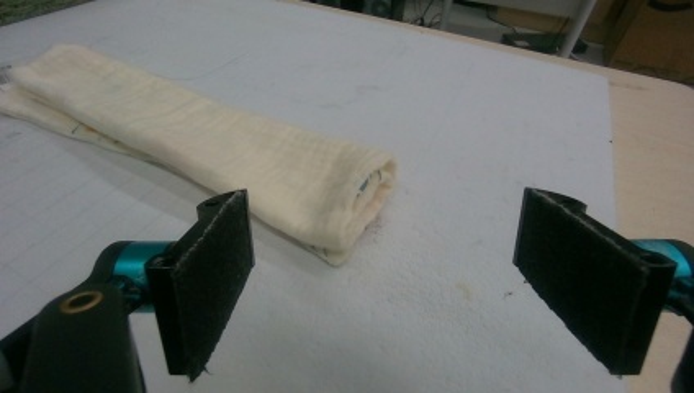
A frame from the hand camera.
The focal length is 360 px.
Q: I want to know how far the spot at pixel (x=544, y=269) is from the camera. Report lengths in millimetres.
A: Around 87 millimetres.
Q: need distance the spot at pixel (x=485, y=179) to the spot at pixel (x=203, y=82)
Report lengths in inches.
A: They're about 9.6 inches apart.
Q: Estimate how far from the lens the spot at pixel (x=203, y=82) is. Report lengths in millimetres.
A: 307 millimetres, roughly.
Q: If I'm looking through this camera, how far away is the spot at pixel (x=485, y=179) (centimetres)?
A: It's about 23.3 centimetres away.
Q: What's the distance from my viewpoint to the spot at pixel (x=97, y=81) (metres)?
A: The spot at pixel (x=97, y=81) sits about 0.272 metres away.
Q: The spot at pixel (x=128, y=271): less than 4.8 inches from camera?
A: Yes.
